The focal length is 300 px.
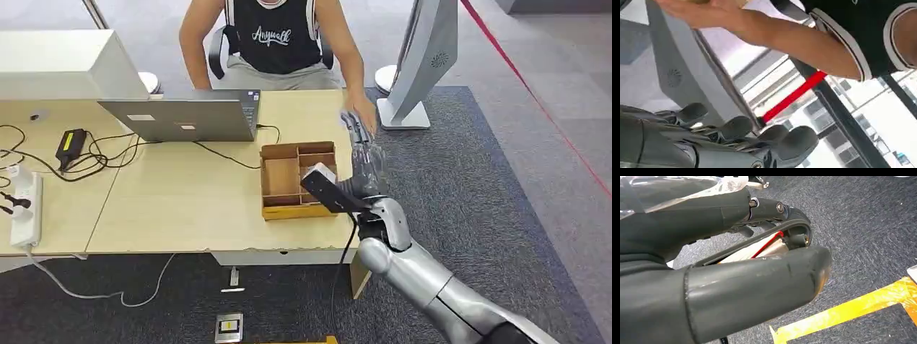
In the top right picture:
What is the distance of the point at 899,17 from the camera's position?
2.494 feet

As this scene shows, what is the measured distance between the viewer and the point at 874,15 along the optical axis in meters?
0.79

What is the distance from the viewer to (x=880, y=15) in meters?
0.78

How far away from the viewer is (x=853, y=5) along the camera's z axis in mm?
815

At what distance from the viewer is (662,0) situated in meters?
0.51
